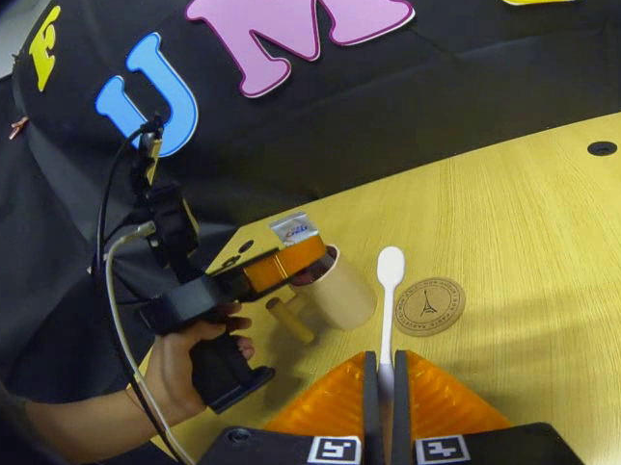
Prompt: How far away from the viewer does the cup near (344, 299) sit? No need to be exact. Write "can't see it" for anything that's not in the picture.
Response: I'd estimate 349 millimeters.

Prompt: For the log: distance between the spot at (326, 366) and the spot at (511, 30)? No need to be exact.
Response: I'd say 635 millimeters.

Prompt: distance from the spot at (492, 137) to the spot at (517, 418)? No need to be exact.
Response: It's about 545 millimeters.

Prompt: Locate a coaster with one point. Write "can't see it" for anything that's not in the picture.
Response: (430, 305)

